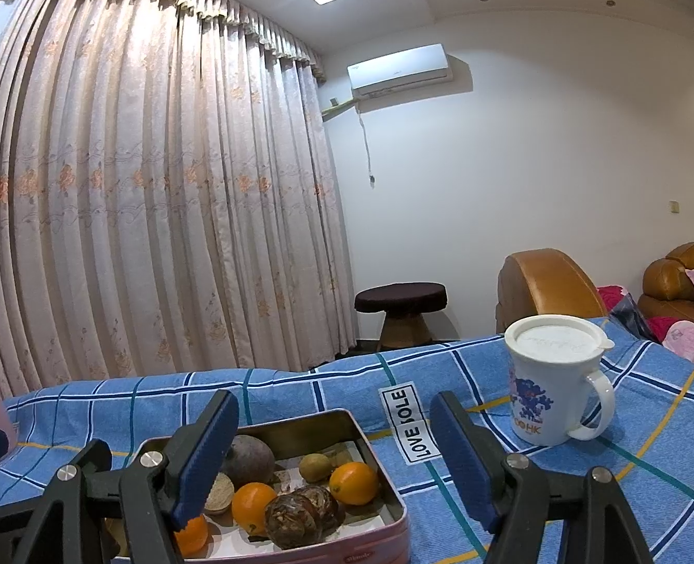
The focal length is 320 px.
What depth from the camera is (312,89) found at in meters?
2.269

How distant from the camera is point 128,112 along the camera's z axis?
3.216 ft

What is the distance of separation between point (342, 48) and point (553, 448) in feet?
10.152

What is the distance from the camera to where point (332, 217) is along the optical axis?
2406 millimetres

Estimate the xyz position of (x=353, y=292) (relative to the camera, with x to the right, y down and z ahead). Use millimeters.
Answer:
(53, 87, 2602)

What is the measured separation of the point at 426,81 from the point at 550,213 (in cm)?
135.9

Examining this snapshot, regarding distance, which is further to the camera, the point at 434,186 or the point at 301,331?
the point at 434,186

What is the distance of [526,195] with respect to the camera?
2.015m

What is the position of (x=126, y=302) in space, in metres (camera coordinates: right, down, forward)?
(-0.864, 0.062, 1.037)

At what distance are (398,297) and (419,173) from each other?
1032mm

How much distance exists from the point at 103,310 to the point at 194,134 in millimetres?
886

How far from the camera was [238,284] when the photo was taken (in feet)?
4.902

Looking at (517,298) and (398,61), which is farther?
(398,61)

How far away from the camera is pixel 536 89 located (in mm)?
1805

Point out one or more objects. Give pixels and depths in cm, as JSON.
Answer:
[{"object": "dark round fruit", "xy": [249, 458], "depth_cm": 21.3}, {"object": "white lidded mug", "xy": [555, 379], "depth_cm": 19.9}, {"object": "stool", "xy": [402, 311], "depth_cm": 195.4}]

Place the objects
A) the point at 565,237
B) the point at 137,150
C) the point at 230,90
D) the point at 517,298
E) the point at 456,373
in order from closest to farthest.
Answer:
the point at 456,373
the point at 137,150
the point at 517,298
the point at 230,90
the point at 565,237

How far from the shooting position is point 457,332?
2399mm

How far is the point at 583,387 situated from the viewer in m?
0.193
